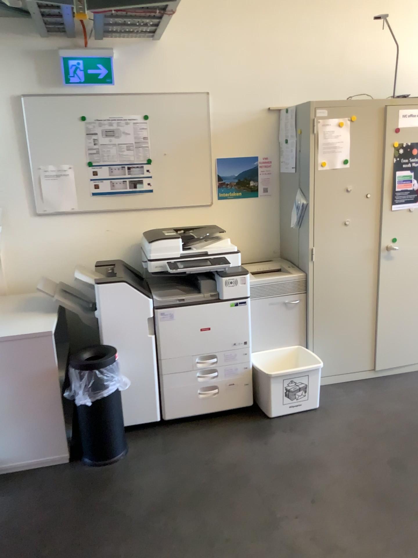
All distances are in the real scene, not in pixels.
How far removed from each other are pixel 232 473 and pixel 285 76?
2.59 meters

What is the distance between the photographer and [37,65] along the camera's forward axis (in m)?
2.87

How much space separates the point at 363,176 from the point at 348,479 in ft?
5.94

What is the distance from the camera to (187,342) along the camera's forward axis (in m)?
2.77

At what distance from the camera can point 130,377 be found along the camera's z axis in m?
2.75

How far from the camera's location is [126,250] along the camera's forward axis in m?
3.26

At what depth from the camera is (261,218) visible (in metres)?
3.43

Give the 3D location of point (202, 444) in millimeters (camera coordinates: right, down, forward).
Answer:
(-32, 981, 2633)

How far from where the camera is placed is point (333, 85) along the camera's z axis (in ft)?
10.9

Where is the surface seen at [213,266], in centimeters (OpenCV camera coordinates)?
(3, -4, 280)

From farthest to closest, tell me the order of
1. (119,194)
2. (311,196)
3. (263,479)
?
(119,194)
(311,196)
(263,479)

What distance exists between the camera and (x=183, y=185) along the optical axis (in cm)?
324

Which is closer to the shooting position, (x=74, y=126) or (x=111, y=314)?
(x=111, y=314)

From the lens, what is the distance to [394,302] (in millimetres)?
3240

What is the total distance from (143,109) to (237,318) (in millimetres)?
1509

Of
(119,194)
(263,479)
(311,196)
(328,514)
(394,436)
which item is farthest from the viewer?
(119,194)

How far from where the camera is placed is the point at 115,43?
2908mm

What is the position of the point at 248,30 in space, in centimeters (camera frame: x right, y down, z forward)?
(27, -164, 312)

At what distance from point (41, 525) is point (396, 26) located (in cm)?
382

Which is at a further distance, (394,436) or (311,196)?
(311,196)

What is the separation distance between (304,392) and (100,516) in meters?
1.41

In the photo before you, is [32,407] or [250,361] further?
[250,361]

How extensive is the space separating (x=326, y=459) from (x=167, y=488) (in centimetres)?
85
